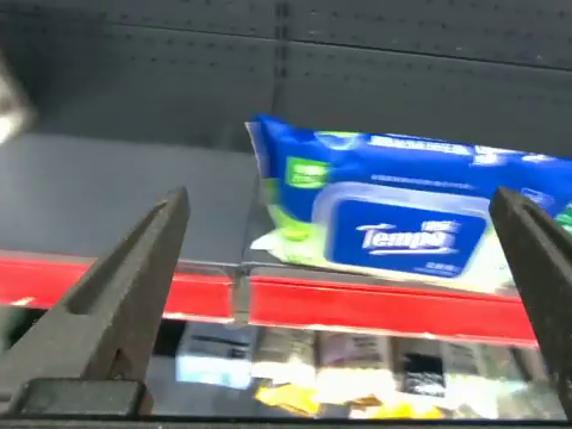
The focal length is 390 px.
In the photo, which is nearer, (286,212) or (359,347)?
(286,212)

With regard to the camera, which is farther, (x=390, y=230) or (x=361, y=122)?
(x=361, y=122)

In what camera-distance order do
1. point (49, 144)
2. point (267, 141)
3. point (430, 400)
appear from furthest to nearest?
point (430, 400) > point (49, 144) > point (267, 141)

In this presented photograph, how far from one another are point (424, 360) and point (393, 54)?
45.0 centimetres

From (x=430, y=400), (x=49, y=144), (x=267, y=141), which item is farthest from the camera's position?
(x=430, y=400)

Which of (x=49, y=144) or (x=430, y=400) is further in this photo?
(x=430, y=400)

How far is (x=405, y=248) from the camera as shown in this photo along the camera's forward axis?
0.268m

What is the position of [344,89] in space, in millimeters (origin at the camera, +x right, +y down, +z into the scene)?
(74, -156, 486)

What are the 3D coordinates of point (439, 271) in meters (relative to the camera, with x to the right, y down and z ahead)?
(0.113, 0.042, 0.281)

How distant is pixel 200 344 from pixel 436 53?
557mm

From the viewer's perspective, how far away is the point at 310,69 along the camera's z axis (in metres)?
0.481

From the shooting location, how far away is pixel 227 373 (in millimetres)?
652

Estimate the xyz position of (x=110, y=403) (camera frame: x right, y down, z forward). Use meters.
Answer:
(-0.027, 0.029, 0.062)

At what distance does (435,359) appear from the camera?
59.3cm

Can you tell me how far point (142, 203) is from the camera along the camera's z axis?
348mm

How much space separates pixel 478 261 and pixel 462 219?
0.043 m

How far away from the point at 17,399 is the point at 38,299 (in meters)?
0.304

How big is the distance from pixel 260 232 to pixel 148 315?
0.774 feet

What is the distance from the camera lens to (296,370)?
25.35 inches

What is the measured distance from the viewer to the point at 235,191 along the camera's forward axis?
0.364 meters

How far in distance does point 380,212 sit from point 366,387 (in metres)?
0.440

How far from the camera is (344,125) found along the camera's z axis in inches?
17.15

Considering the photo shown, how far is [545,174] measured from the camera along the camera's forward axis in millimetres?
220
